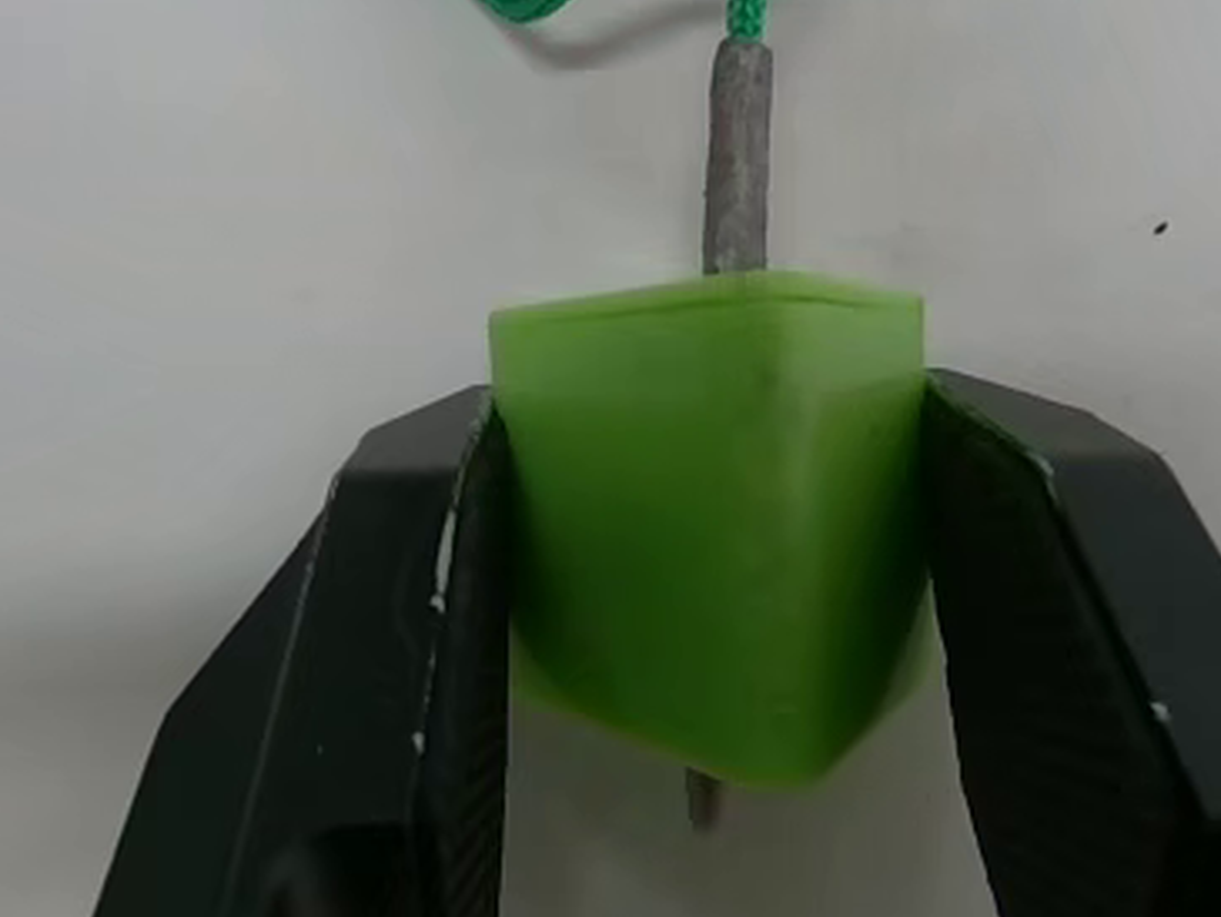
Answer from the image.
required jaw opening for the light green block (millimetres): 28
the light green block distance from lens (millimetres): 82
